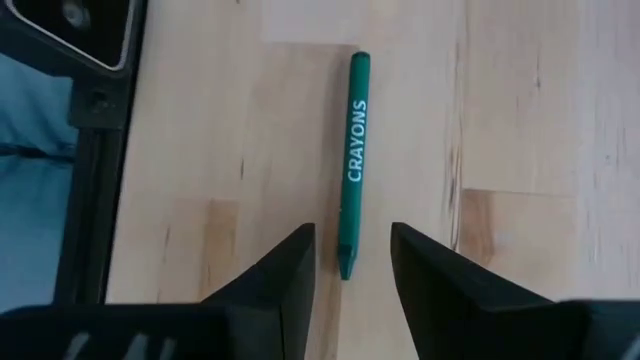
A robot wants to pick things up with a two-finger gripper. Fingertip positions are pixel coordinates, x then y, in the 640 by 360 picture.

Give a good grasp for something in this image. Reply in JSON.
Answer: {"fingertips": [[315, 161], [392, 166]]}

